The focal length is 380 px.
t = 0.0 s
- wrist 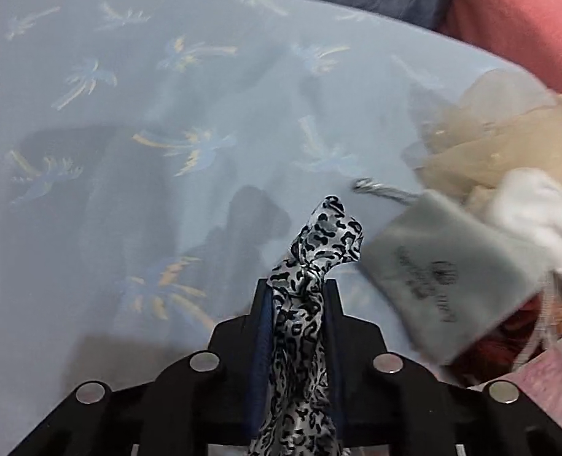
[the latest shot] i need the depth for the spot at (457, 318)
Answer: 6.5 inches.
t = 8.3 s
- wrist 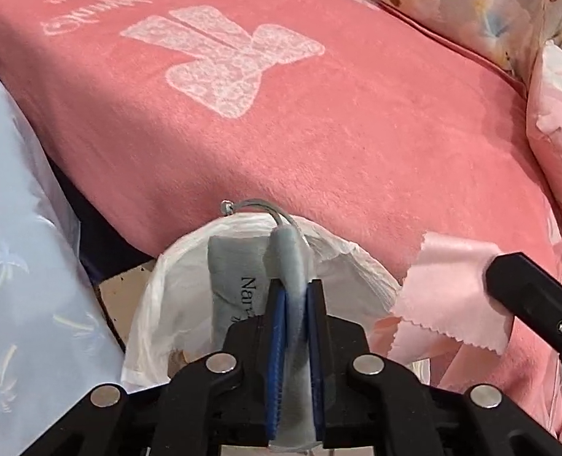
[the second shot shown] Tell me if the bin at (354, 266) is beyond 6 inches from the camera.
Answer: Yes.
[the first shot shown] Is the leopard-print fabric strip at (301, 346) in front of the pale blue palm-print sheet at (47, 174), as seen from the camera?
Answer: Yes.
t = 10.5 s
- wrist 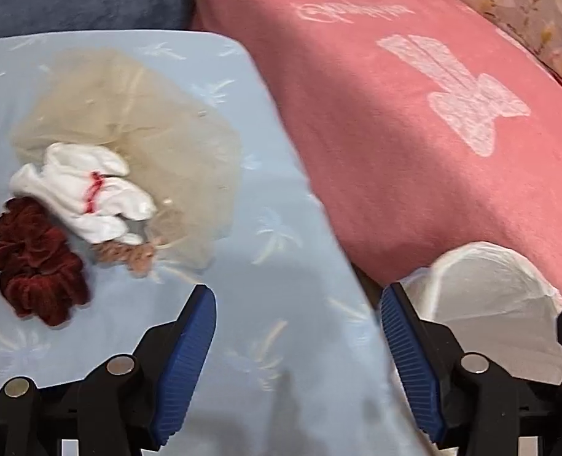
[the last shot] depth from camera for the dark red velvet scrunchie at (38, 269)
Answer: 7.8 inches.
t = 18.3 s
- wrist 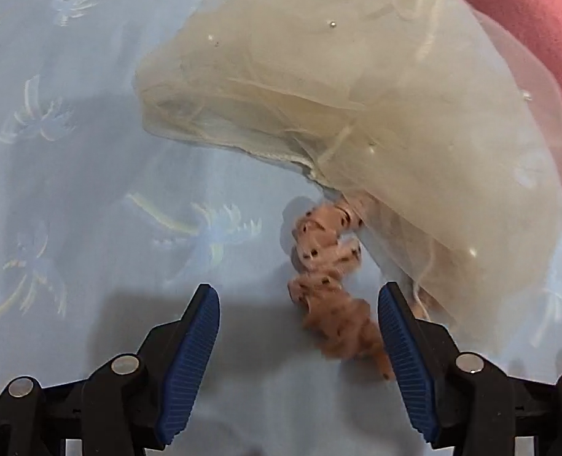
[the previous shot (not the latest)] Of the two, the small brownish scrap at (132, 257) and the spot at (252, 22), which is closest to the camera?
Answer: The small brownish scrap at (132, 257).
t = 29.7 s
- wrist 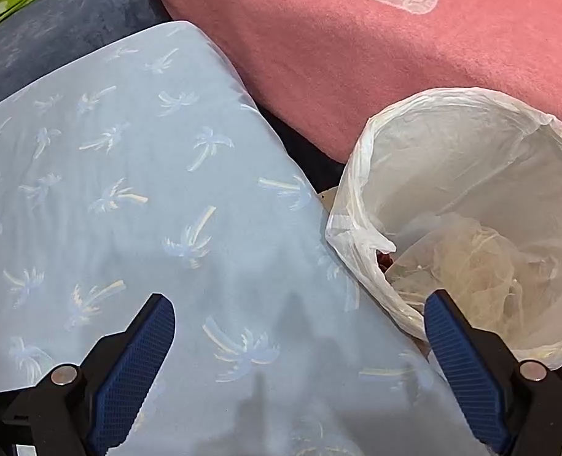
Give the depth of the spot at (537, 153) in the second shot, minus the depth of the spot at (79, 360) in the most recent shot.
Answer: 11.6 inches.
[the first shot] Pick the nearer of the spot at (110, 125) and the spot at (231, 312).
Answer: The spot at (231, 312).
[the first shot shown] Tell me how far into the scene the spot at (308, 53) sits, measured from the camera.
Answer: 10.5 inches.
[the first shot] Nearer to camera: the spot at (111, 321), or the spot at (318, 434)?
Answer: The spot at (318, 434).
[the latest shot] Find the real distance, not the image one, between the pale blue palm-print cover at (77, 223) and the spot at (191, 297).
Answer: 5.3 inches.
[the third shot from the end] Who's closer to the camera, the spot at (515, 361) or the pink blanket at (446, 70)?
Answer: The spot at (515, 361).
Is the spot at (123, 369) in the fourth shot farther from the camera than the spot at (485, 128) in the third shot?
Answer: No.
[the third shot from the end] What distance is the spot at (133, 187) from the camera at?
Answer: 9.0 inches.
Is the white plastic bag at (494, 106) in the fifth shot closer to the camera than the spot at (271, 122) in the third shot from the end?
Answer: Yes.
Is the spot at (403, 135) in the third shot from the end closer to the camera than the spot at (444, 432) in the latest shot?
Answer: No.
